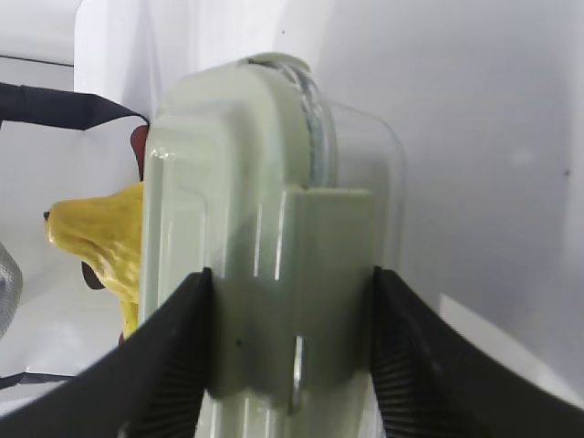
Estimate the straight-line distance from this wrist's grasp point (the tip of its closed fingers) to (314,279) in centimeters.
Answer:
2.3

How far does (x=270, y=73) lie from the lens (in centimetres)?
11.2

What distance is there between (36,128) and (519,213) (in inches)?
14.17

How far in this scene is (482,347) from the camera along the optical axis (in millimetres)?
124

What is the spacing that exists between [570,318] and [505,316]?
1.6 centimetres

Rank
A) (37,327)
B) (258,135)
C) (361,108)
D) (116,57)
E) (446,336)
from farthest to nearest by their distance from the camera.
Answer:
1. (116,57)
2. (37,327)
3. (361,108)
4. (258,135)
5. (446,336)

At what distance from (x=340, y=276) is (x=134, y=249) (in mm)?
169

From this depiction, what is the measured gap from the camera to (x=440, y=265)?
135 mm

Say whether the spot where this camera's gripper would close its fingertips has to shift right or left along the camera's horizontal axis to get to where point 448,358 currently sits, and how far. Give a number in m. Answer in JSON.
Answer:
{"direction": "right", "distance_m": 0.027}

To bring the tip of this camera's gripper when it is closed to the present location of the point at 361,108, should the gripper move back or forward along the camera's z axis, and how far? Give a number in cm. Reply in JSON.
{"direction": "forward", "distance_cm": 4.2}

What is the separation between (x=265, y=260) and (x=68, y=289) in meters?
0.285

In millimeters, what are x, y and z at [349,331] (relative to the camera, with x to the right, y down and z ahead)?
(13, 31, 106)

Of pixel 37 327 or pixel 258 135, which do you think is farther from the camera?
pixel 37 327

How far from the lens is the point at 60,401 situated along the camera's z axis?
65 mm

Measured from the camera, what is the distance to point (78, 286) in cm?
33.7

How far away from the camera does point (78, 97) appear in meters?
0.395

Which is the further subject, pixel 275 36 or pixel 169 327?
pixel 275 36

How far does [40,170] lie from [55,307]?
10.3 cm

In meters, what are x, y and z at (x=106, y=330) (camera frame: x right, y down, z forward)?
(-0.147, 0.101, 0.354)

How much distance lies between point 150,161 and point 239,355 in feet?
0.272

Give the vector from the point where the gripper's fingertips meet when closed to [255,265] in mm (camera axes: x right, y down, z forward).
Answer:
(-8, -10, -16)

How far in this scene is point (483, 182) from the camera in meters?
0.123

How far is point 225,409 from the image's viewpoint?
0.112 metres

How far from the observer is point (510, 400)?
6.4cm

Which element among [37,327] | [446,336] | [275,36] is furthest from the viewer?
[37,327]

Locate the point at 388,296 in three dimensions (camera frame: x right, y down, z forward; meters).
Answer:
(0.021, 0.021, 0.098)

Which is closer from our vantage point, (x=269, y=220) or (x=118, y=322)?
(x=269, y=220)
